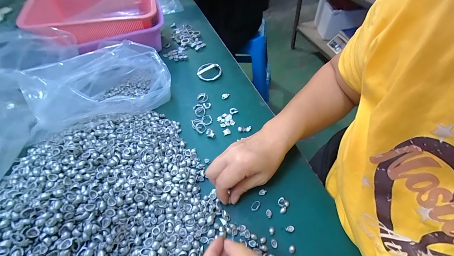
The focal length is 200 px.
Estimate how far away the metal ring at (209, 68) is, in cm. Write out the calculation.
Opposite edges: (196, 72), (222, 72)
Actual size ≈ 6.3 cm
Apparent size = 222 - 196 = 26 px
Depth = focal length × actual size / apparent size = 200 × 6.3 / 26 = 48.5 cm
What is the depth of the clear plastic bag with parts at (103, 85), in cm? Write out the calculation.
Opposite edges: (29, 106), (166, 66)
Actual size ≈ 28.6 cm
Apparent size = √((166 - 29)² + (106 - 66)²) = 143 px
Depth = focal length × actual size / apparent size = 200 × 28.6 / 143 = 40.0 cm
